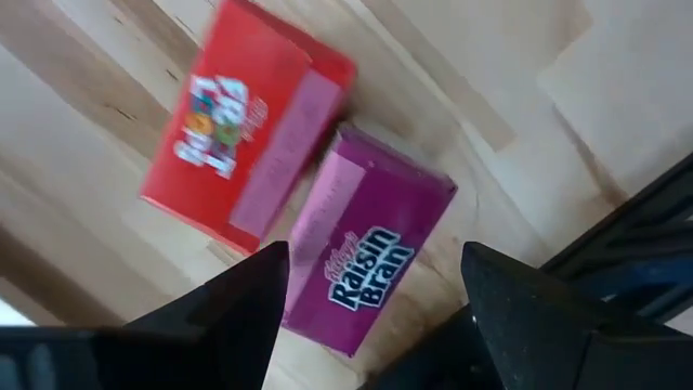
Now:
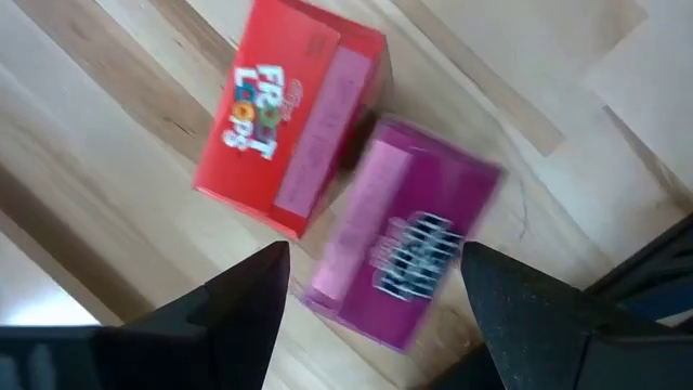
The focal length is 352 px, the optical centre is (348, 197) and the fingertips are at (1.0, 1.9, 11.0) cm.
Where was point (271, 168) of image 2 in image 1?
[227, 187]
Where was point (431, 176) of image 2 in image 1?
[386, 191]
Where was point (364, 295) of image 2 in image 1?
[316, 306]
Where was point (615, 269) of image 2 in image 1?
[556, 256]
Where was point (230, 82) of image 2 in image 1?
[184, 89]
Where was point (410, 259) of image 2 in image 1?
[364, 273]
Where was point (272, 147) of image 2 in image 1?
[229, 166]
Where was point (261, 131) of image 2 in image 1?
[218, 147]
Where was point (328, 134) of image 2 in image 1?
[290, 159]
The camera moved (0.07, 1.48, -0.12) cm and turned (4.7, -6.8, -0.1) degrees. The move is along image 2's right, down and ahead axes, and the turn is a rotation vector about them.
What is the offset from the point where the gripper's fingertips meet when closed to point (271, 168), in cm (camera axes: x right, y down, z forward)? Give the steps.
Same point in image 1: (227, 187)
Lens distortion: small
Without the rotation = (227, 187) rotated by (-4.7, 6.8, 0.1) degrees = (272, 216)
Shift in y = 216 - 168 = 48 px
Pixels from centre = 216 - 197 = 19 px
Depth = (focal length · move down - pixels from centre · move ahead) / shift = (352 · 1.48 - 19 · (-0.12)) / 48 = (520.96 - (-2.28)) / 48 = 523.24 / 48 = 10.9 cm
Right of the camera = (x - centre x) · depth / focal length = (271 - 348) · 10.9 / 352 = -2.4 cm
Down from the camera = (y - centre y) · depth / focal length = (168 - 197) · 10.9 / 352 = -0.9 cm
From the fingertips = (right, down, depth) - fingertips = (-2.4, -0.9, 10.9) - (1.0, 1.9, 11.0) = (-3.4, -2.8, -0.1) cm
Would the fingertips close on that exact spot? no
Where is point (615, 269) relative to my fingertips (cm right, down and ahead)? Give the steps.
Same point in image 1: (556, 256)
Lens distortion: small
Without the rotation = (556, 256) rotated by (-4.7, 6.8, 0.1) degrees = (621, 293)
Shift in y = 293 - 269 = 24 px
Pixels from centre = 293 - 197 = 96 px
Depth = (focal length · move down - pixels from centre · move ahead) / shift = (352 · 1.48 - 96 · (-0.12)) / 24 = (520.96 - (-11.52)) / 24 = 532.48 / 24 = 22.2 cm
Right of the camera ≈ 17.1 cm
Down from the camera ≈ 4.6 cm
From the fingertips = (right, down, depth) - fingertips = (17.1, 4.6, 22.2) - (1.0, 1.9, 11.0) = (16.1, 2.7, 11.2) cm
Would the fingertips close on that exact spot? no
